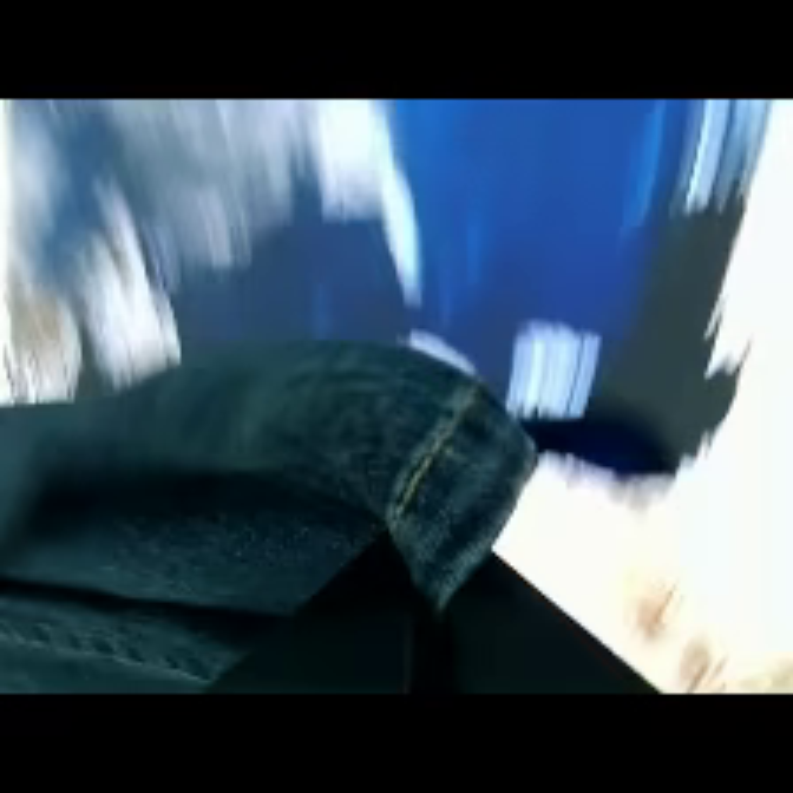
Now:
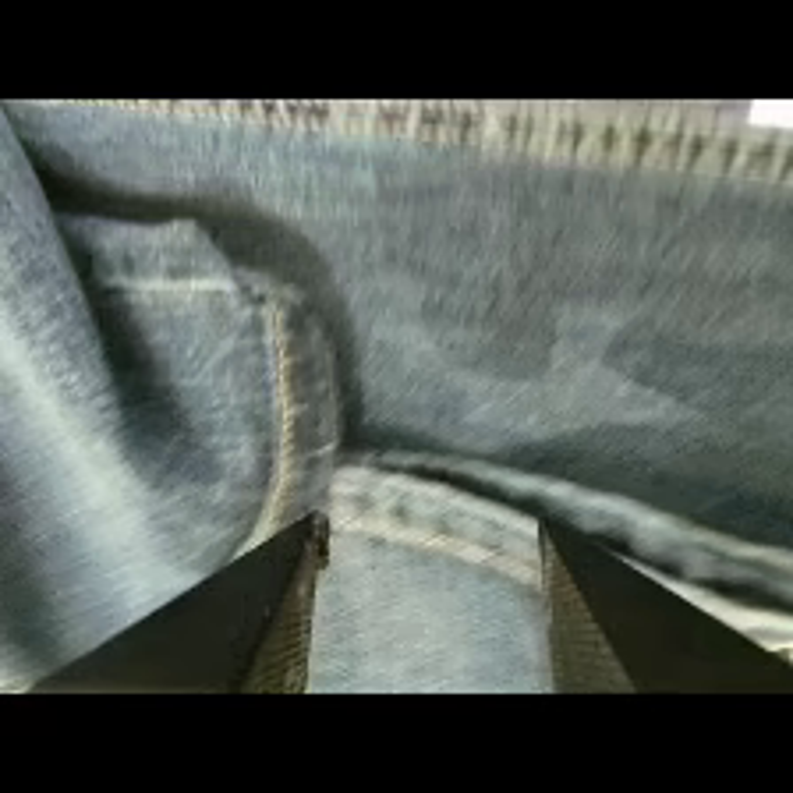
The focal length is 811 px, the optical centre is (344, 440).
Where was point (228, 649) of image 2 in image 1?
on the gripper
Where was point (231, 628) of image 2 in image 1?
on the gripper
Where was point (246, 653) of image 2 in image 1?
on the gripper
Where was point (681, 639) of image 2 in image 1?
on the gripper
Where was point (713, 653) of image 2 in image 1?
on the gripper
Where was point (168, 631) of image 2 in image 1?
on the gripper
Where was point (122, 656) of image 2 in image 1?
on the gripper
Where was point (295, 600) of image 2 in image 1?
on the gripper
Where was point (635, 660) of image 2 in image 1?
on the gripper
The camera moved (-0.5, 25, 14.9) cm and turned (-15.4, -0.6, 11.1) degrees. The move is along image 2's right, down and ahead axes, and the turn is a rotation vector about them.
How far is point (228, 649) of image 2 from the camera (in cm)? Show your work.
Same point in image 1: it moves with the camera, so can't triangulate
Depth ≈ 11.0 cm
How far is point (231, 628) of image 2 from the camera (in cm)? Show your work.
Same point in image 1: it moves with the camera, so can't triangulate
Depth ≈ 11.4 cm
